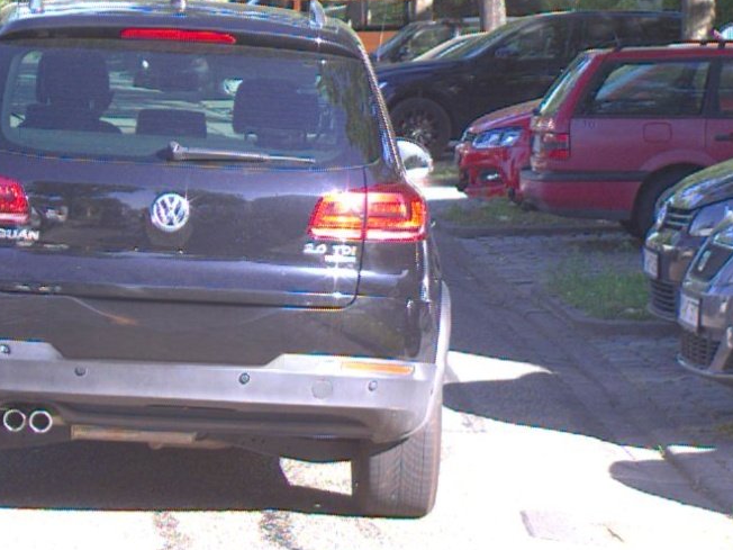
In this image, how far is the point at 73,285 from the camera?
11381 millimetres

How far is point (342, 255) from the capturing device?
11486mm

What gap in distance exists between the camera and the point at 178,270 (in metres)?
11.4

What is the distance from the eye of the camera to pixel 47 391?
37.1 ft

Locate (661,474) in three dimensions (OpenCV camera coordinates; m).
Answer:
(1.14, 0.76, 15.06)

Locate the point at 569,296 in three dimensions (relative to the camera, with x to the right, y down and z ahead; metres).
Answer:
(1.20, 0.13, 22.94)

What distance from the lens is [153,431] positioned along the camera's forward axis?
11416 mm

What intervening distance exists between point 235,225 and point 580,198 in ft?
51.5

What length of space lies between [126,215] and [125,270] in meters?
0.16

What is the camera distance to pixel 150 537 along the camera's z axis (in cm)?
1209

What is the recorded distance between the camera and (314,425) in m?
11.4

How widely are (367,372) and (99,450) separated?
88 centimetres

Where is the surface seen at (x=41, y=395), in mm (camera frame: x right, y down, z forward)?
(-949, 350, 11239)

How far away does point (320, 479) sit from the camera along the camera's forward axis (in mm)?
12072

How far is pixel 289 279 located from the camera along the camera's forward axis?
1141cm

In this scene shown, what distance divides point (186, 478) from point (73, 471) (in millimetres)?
350

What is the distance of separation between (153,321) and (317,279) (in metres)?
0.53
